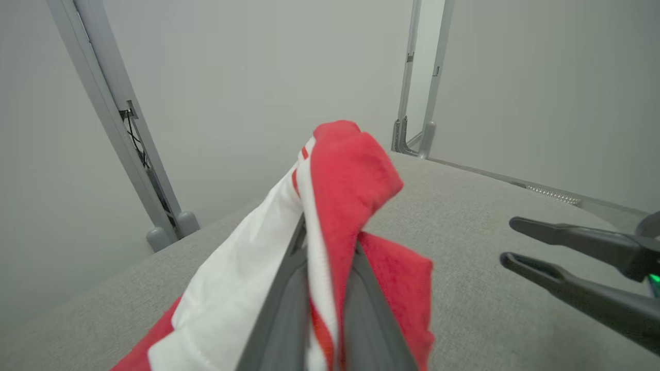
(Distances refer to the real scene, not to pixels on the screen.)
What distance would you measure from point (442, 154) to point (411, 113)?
25.0cm

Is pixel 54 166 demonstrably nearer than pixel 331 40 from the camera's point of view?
Yes

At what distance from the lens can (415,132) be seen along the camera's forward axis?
4.001ft

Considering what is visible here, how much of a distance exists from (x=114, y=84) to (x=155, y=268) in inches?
12.39

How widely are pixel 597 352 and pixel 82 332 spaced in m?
0.467

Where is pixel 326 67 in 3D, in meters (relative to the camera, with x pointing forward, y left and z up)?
(0.724, 0.007, 0.318)

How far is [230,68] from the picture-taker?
529 mm

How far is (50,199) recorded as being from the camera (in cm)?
37.6

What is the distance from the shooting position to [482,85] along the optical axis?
0.863 meters

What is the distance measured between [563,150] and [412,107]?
57.7cm

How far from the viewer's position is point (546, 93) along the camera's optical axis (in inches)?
29.33

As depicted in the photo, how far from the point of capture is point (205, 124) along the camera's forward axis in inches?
20.95

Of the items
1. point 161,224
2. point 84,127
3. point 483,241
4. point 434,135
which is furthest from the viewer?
point 434,135

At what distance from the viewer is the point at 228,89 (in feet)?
1.778

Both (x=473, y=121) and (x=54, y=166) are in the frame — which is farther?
(x=473, y=121)

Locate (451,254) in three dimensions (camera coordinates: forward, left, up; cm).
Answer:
(31.1, -15.1, -9.3)

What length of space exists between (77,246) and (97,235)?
3.3cm

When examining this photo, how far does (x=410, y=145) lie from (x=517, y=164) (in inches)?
18.02

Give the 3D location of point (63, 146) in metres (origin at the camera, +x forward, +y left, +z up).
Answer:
(0.368, 0.402, 0.049)

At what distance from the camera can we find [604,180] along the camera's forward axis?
72.4 centimetres

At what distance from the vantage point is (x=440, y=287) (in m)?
0.266

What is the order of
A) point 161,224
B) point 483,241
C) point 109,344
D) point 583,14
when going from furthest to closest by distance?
point 583,14 → point 161,224 → point 483,241 → point 109,344

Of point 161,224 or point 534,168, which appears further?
point 534,168
